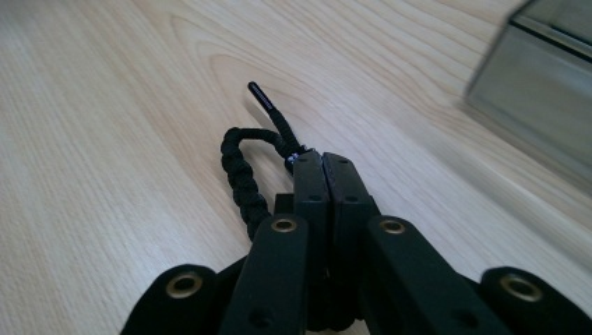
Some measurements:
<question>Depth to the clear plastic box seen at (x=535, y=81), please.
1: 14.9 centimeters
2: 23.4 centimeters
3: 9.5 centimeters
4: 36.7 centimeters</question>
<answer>3</answer>
